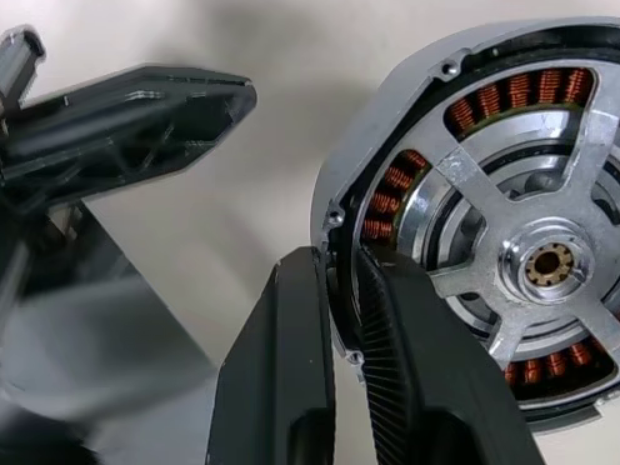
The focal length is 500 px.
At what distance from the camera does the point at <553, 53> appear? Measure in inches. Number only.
3.3
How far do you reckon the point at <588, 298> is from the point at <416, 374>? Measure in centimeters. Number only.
5.0
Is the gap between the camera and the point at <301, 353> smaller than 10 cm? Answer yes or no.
yes
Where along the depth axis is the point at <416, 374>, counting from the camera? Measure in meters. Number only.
0.064
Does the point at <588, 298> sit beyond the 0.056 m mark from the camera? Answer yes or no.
yes
